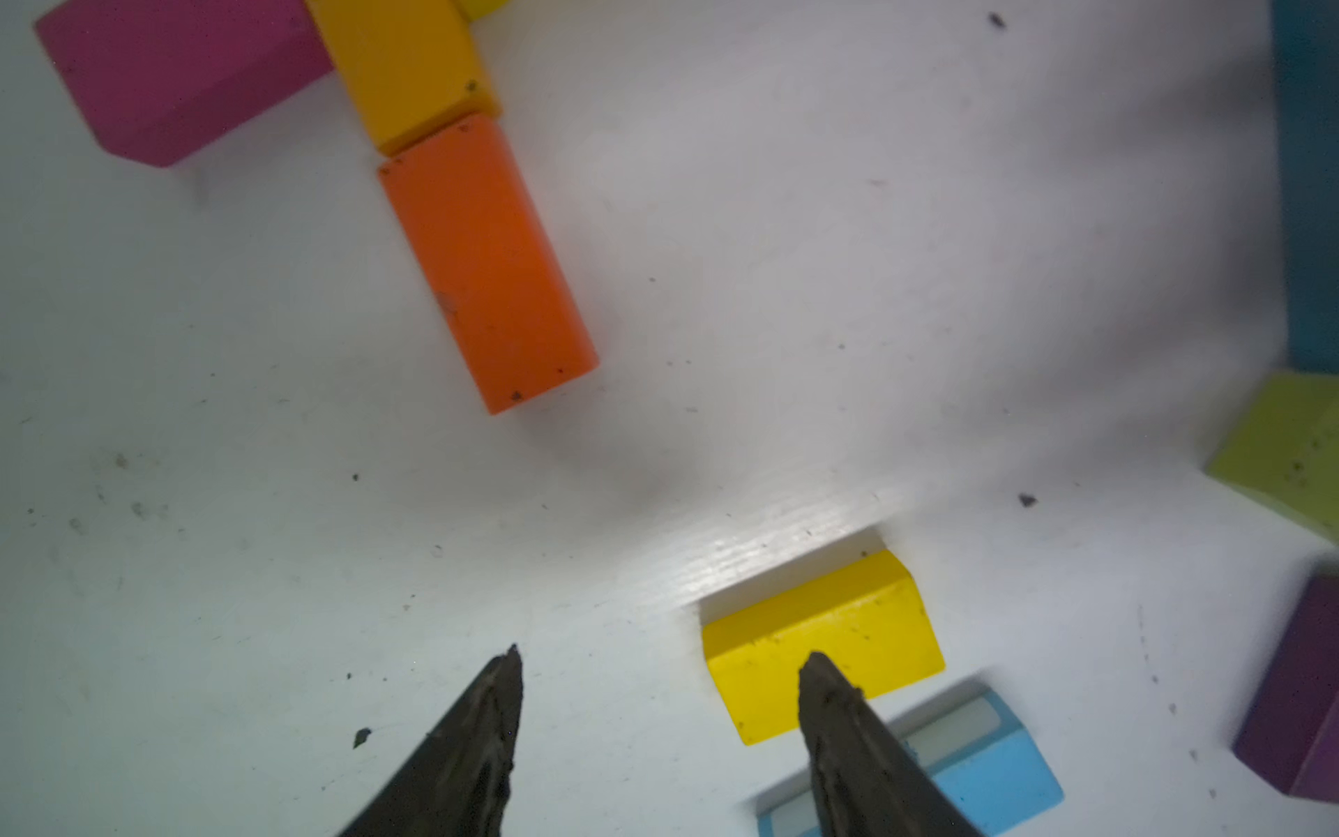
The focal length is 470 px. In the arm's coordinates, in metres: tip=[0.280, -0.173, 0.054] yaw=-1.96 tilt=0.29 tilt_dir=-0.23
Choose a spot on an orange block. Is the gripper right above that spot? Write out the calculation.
Orange block: pixel (485, 268)
Where the gripper would land: (670, 561)
Gap right in the image ≈ -0.044 m
Gap up in the image ≈ 0.078 m
Image right, in the arm's axes = (cos(yaw), sin(yaw)) = (cos(-1.96), sin(-1.96)) = (-0.379, -0.925)
Image up, in the arm's axes = (-sin(yaw), cos(yaw)) = (0.925, -0.379)
Move = gap right · image right + gap up · image up = -0.044 · (-0.379, -0.925) + 0.078 · (0.925, -0.379) = (0.089, 0.011) m
Target = tip + move = (0.280, -0.173) + (0.089, 0.011) = (0.369, -0.162) m
Length of the move = √(0.089² + 0.011²) = 0.090 m
Lined up (within 0.02 m)? 0.090 ≥ 0.02, so no
